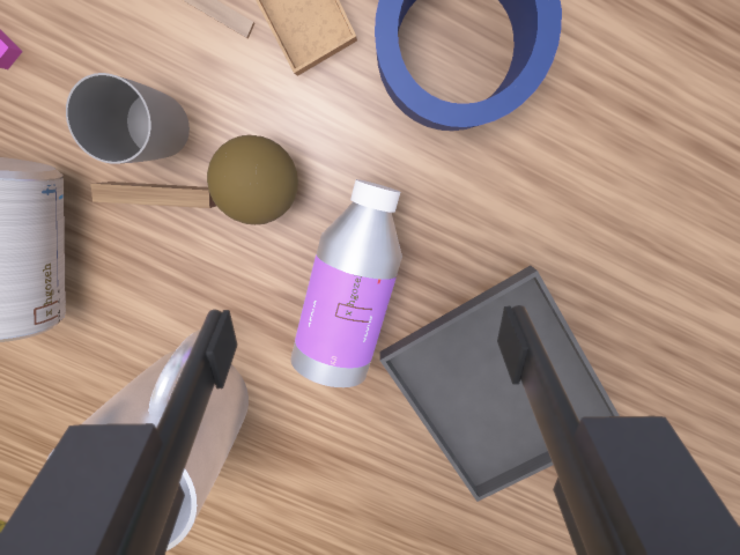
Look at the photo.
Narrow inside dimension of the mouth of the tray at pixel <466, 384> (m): 0.123 meters
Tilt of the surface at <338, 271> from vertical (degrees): 69°
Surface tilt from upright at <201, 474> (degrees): 0°
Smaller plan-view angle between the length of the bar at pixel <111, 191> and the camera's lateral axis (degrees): 3°
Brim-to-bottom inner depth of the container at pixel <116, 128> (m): 0.056 meters
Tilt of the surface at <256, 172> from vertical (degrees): 67°
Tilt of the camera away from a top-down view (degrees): 16°
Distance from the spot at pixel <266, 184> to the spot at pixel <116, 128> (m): 0.119 meters
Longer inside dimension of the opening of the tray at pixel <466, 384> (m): 0.141 meters
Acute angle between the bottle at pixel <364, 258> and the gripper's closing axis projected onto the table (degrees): 74°
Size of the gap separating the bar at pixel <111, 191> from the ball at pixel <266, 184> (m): 0.005 meters
